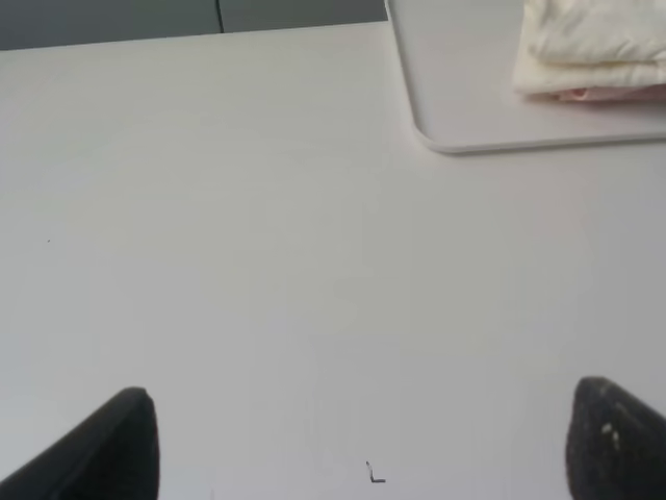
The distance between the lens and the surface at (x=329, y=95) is 23 in.
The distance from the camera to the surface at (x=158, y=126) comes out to 22 in.
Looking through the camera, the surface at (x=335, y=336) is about 17 in away.
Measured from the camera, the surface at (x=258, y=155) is 21 in away.
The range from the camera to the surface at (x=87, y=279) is 18 in.
